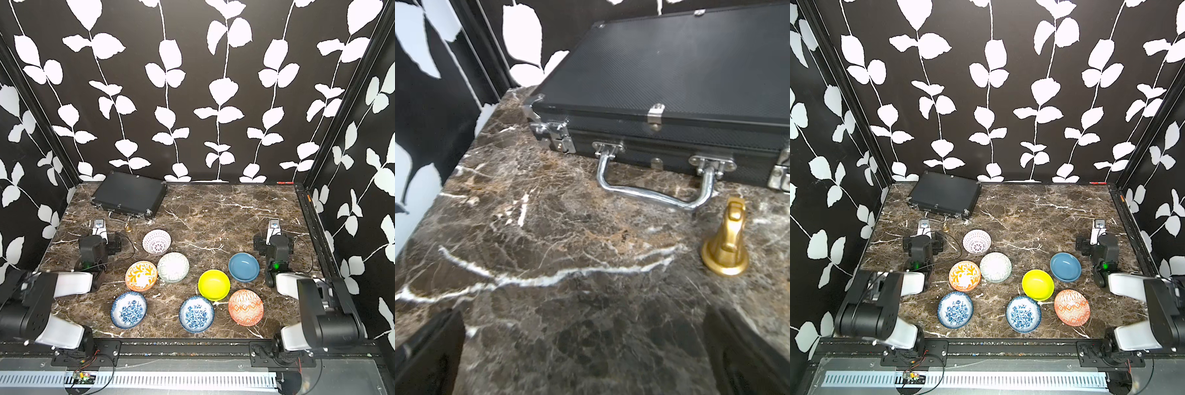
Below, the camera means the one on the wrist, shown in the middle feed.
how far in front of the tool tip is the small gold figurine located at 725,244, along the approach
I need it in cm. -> 5.3 cm
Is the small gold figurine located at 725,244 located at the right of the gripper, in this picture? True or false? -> True
